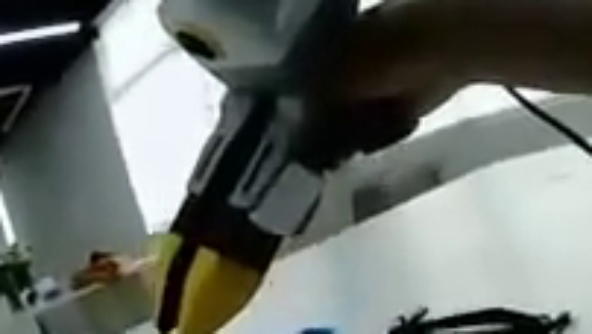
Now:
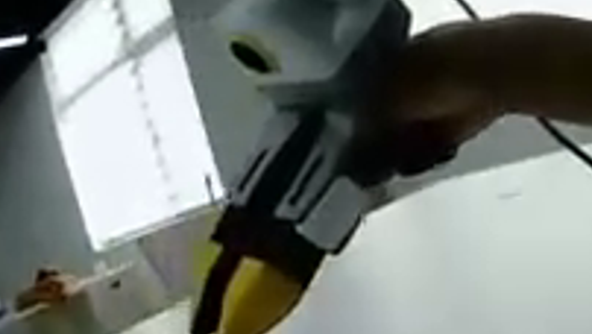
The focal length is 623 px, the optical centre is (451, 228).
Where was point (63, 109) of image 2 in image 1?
[117, 94]
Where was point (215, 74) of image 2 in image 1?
hidden
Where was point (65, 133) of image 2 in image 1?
[120, 117]
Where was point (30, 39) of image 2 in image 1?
[82, 26]
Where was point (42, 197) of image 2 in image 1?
[95, 180]
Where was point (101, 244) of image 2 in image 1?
[154, 226]
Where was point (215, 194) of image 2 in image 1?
hidden
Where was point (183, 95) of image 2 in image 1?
hidden
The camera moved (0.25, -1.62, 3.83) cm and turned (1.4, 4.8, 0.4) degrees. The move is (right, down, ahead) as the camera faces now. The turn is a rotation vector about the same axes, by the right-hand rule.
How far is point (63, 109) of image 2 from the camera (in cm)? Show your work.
In image 1: (117, 94)
Lens distortion: too large to triangulate
Depth ≈ 411.4 cm
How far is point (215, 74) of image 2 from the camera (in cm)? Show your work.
In image 1: hidden, so can't triangulate
Depth ≈ 315.7 cm
